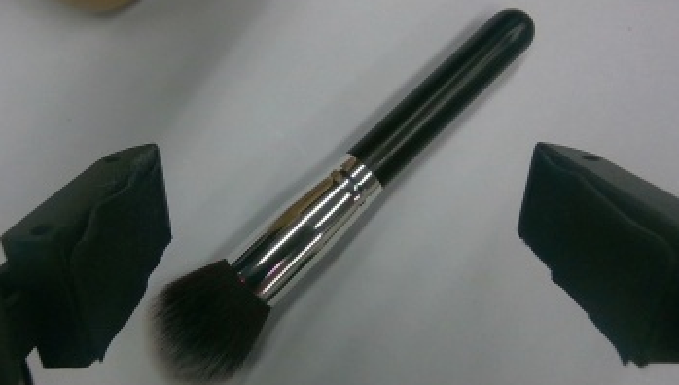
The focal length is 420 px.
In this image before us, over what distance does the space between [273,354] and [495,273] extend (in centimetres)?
8.2

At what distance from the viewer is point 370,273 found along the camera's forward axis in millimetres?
146

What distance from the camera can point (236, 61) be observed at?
0.14 m

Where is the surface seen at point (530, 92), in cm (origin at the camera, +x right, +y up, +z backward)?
(7.0, 3.7, -15.8)

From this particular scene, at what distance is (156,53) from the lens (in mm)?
136

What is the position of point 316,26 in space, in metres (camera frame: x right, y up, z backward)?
(-0.008, 0.058, -0.146)

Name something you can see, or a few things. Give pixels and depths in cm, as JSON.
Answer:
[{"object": "brush", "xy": [341, 189], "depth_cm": 13.2}]

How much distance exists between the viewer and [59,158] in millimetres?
130

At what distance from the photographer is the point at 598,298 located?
0.258 feet

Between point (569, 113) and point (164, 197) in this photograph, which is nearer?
point (164, 197)

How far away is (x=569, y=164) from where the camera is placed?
0.279 feet

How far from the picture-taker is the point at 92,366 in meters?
0.13

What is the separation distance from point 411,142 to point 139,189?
8.6 centimetres

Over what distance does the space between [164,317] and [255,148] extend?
2.34 inches

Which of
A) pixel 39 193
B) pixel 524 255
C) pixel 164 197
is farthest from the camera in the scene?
pixel 524 255

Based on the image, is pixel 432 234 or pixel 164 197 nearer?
pixel 164 197

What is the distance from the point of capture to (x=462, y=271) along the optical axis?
0.15 meters

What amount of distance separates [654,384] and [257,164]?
6.48 inches
